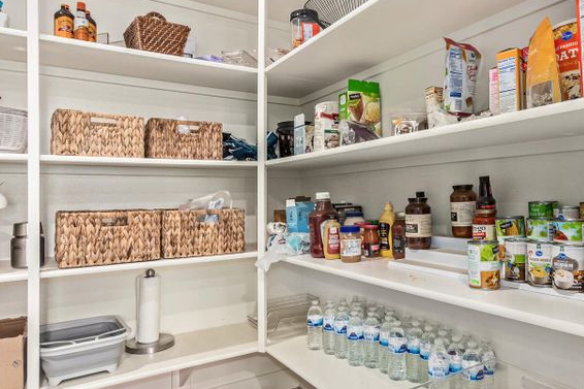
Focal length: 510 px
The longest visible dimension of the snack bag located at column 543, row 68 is 0.21 metres.
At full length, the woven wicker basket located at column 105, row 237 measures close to 0.40 metres.
